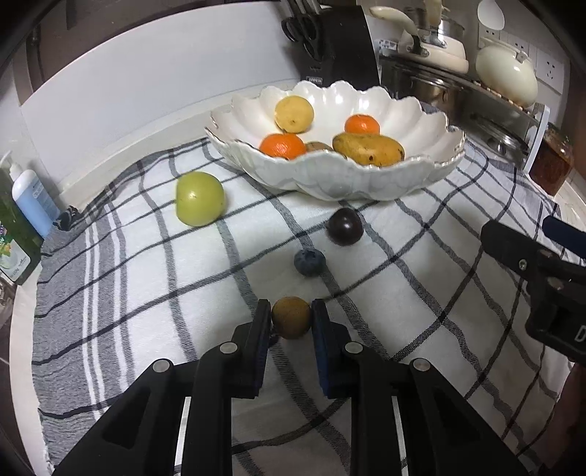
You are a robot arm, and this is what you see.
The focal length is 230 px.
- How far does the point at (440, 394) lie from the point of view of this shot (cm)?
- about 4.8 cm
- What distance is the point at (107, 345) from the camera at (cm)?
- about 12.6 cm
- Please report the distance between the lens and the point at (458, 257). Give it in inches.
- about 6.1 in
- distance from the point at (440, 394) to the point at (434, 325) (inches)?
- about 3.6 in
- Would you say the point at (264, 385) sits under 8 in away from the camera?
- yep
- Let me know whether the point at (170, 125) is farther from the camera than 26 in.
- nope
